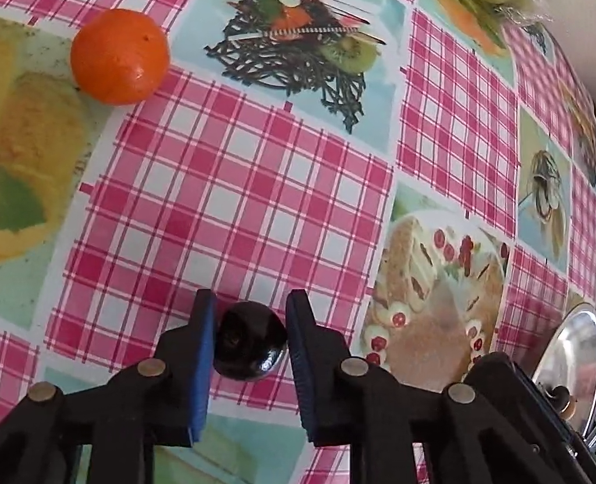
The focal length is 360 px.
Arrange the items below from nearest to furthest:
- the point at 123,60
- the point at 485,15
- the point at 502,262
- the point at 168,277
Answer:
the point at 123,60
the point at 168,277
the point at 502,262
the point at 485,15

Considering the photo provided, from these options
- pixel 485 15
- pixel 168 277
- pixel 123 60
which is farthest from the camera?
pixel 485 15

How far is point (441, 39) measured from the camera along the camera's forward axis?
204 mm

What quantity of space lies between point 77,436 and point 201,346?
0.04 m

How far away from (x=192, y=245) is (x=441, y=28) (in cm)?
22.1

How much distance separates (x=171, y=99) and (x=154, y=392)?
0.11m

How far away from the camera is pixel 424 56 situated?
193mm

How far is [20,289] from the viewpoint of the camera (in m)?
0.10

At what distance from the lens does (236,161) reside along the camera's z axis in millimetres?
138

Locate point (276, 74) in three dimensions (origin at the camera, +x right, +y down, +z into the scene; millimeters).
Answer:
(-8, -75, 148)

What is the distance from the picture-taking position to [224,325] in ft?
0.38

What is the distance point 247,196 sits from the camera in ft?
0.46

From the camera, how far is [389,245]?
0.556ft

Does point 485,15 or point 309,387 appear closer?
point 309,387

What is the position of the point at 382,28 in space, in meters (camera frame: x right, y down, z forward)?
(0.054, -0.123, 0.180)

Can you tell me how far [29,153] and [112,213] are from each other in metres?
0.04

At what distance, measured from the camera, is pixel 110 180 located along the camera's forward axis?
0.382 feet

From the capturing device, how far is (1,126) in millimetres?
96

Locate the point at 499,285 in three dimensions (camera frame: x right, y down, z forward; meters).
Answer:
(0.136, 0.032, 0.211)

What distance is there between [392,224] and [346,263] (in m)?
0.03

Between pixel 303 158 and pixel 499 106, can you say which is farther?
pixel 499 106

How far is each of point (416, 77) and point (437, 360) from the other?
6.34 inches

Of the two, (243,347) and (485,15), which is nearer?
(243,347)
